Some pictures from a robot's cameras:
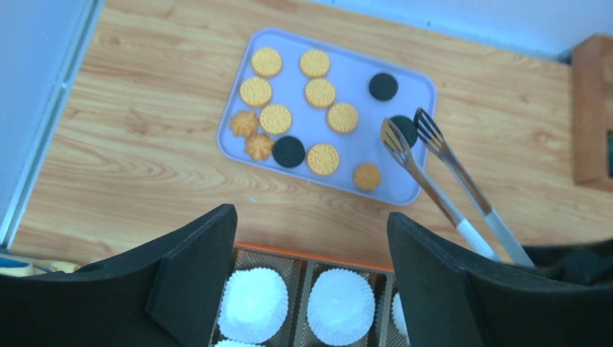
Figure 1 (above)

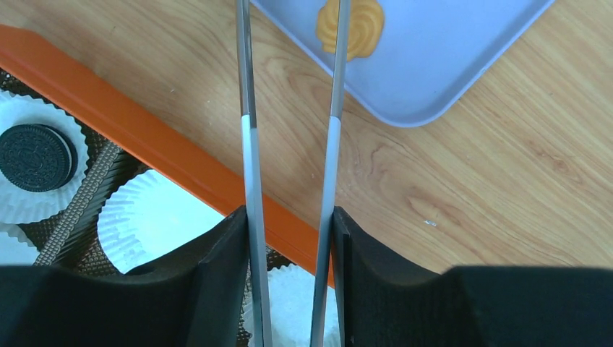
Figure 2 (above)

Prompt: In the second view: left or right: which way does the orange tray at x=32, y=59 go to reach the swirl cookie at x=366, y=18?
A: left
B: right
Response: B: right

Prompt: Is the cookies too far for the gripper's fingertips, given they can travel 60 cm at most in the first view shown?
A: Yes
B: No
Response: B: No

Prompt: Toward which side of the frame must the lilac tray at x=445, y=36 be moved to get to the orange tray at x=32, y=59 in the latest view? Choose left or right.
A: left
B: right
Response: A: left

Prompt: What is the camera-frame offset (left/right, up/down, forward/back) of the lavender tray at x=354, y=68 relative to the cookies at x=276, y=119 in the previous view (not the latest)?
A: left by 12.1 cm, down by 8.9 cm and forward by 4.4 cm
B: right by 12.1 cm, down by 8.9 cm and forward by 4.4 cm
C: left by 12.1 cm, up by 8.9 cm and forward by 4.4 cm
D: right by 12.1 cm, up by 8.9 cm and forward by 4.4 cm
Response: D: right by 12.1 cm, up by 8.9 cm and forward by 4.4 cm

